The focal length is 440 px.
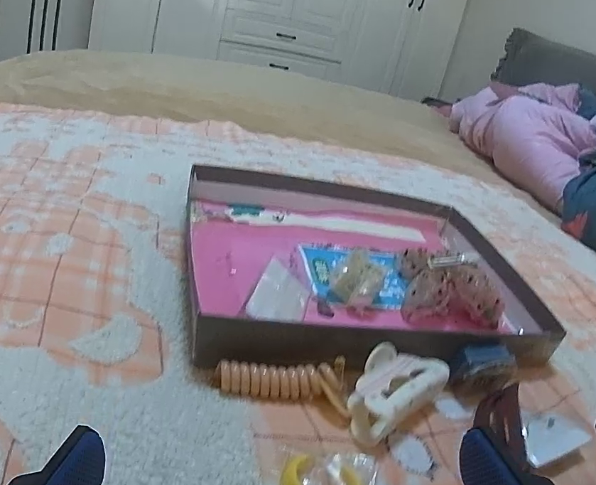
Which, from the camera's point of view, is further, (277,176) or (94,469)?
(277,176)

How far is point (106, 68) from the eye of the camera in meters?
1.097

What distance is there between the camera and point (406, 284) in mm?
377

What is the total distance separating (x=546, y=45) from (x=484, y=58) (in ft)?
2.301

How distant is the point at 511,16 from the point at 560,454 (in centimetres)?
285.4

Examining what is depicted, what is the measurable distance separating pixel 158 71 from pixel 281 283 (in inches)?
41.92

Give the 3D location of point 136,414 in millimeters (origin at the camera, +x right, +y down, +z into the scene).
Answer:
(-81, 84, 195)

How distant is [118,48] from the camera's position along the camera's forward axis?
2316 mm

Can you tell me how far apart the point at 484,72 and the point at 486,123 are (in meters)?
1.781

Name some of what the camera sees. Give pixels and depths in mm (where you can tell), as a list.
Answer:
- pink floor (228, 267): 337 mm
- orange coil tie (266, 382)

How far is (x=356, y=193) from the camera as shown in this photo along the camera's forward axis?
1.536 feet

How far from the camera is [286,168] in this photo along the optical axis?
561 millimetres

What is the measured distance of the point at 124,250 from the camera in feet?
1.050

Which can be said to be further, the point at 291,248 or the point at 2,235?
the point at 291,248

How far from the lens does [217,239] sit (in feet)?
1.221

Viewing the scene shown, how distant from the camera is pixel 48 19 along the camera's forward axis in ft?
8.152

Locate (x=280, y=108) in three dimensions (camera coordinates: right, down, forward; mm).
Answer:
(-38, -305, 962)

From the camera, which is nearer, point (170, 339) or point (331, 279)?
point (170, 339)
